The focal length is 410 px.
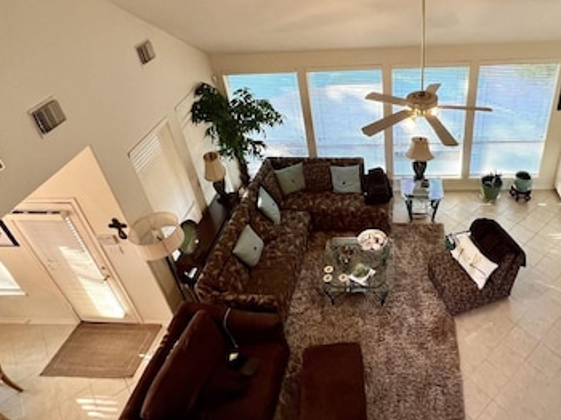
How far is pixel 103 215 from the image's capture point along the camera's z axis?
15.3ft

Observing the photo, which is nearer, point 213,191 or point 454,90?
point 454,90

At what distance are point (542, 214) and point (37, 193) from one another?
20.9 ft

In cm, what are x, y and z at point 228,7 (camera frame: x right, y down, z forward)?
(-51, -212, 427)

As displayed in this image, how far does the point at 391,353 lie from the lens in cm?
458

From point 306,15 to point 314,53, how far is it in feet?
5.01

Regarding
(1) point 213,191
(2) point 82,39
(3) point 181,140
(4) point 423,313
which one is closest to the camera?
(2) point 82,39

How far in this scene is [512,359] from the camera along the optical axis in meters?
4.22

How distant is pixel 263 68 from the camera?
6235mm

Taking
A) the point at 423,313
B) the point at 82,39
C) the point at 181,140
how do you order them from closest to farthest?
the point at 82,39
the point at 423,313
the point at 181,140

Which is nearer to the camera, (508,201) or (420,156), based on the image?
(420,156)

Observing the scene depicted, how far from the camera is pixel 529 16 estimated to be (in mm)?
4062

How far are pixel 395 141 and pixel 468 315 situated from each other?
297 centimetres

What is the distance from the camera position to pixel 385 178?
605 cm

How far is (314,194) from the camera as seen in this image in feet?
21.1

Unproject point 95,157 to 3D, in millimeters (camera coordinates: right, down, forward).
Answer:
(-1616, -515, 4185)

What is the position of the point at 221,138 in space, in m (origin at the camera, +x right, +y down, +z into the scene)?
(-0.76, -1.04, 6.07)

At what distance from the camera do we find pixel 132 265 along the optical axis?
199 inches

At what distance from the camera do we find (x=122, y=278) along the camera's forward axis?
5222mm

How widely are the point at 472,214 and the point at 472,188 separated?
70 centimetres

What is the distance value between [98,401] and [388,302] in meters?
3.23

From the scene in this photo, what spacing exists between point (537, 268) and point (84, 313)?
5.73 metres
